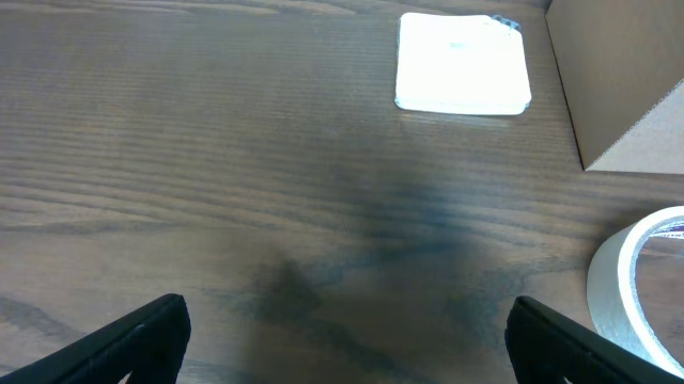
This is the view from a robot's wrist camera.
Suppose the pale tape roll at (618, 318) stays put and the gripper edges left from the camera's view. Does the gap between them shrink?
Answer: No
Would the horizontal pixel coordinate of the centre be smaller than that of the pale tape roll at (618, 318)?
Answer: Yes
